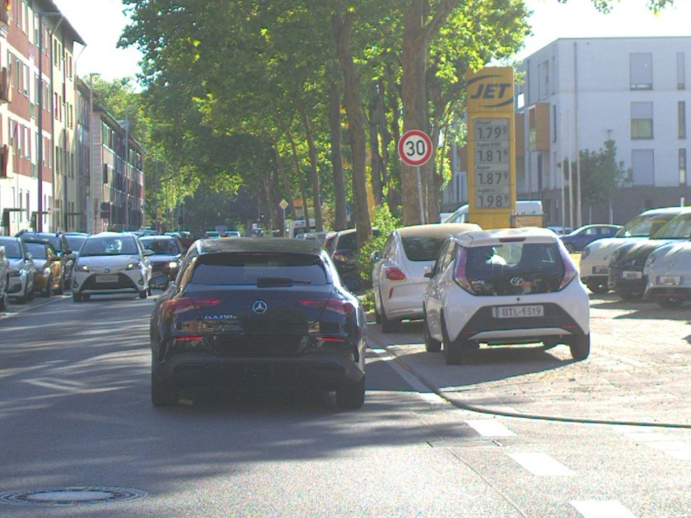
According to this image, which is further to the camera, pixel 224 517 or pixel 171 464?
pixel 171 464

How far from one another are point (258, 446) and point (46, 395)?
5756 millimetres

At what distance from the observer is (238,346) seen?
17.2 meters

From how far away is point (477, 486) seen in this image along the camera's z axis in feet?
41.0

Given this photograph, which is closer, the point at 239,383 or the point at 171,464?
the point at 171,464

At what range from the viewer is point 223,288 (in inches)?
691

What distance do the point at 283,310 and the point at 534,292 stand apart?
7.35 metres

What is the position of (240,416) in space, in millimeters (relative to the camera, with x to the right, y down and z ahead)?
(-832, 1243, 17496)

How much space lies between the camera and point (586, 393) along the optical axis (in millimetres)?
20426

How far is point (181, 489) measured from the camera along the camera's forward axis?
12.1 metres

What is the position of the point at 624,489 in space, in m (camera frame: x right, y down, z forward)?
(1.55, 1.27, 12.31)

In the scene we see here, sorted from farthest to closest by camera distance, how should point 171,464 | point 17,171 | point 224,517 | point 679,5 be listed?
point 17,171, point 679,5, point 171,464, point 224,517

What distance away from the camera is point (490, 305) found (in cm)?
2419

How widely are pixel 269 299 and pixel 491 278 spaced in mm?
7233

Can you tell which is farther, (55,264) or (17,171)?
(17,171)

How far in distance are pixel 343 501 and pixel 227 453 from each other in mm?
3089

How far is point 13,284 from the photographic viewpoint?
137 feet

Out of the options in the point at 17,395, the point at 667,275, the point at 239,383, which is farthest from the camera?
the point at 667,275

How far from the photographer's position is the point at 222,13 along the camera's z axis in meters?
52.5

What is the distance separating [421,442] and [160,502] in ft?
13.8

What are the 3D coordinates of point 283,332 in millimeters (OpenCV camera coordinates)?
(-485, 569, 17334)

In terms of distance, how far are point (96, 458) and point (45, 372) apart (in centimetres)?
973

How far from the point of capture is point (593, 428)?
54.6ft
